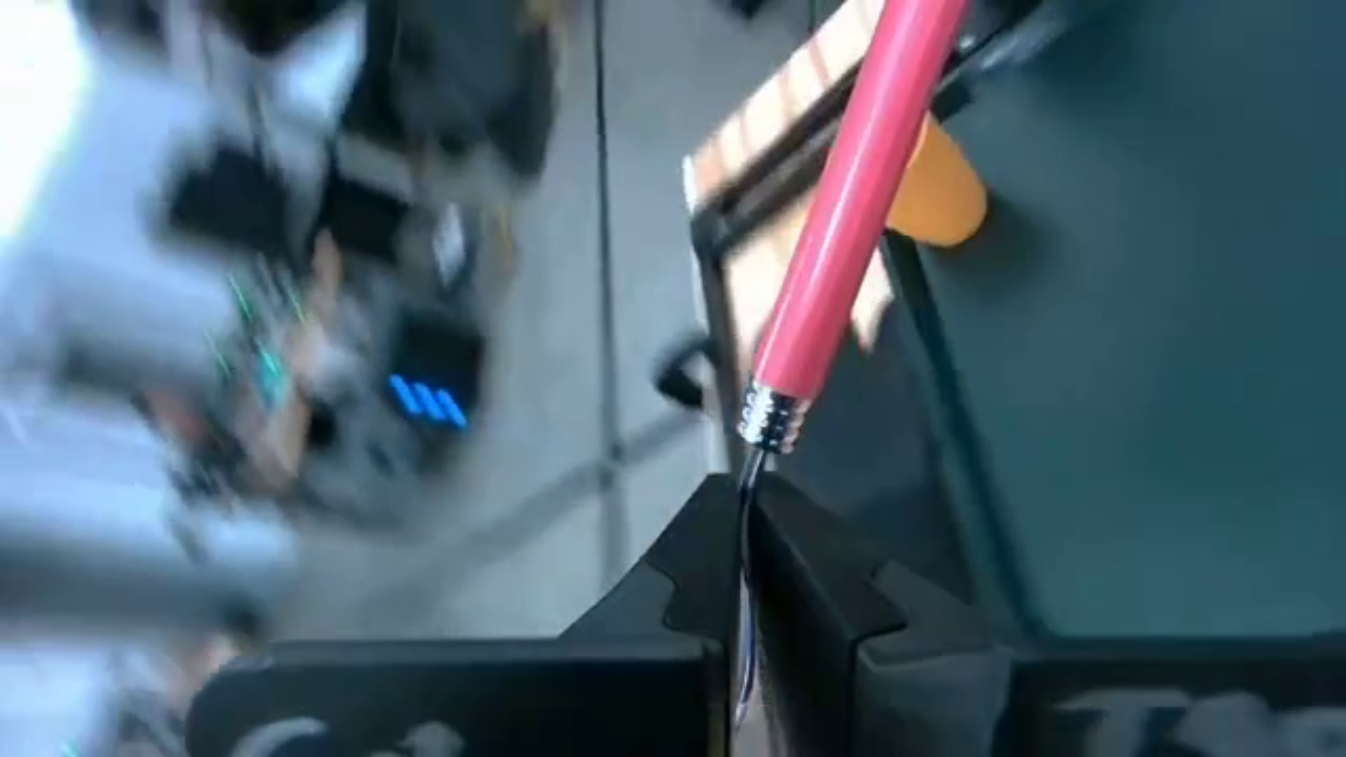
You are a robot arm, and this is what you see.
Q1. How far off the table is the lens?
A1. The camera is at 16.2 inches.

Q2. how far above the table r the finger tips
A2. I'd estimate 13.2 inches.

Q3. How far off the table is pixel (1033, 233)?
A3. Its height is 0.0 inches.

